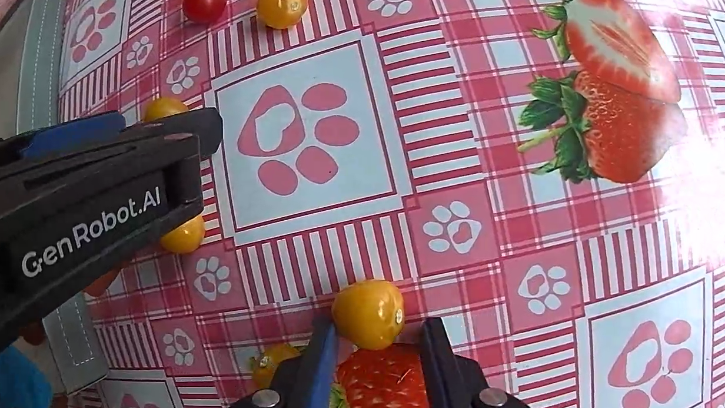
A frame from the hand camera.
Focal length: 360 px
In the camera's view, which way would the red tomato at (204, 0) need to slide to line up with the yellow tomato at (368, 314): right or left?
right

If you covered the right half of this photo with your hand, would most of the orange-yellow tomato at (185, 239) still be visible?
yes

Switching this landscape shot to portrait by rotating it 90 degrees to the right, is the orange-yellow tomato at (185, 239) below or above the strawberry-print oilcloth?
above

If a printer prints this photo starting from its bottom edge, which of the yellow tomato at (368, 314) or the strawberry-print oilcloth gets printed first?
the yellow tomato

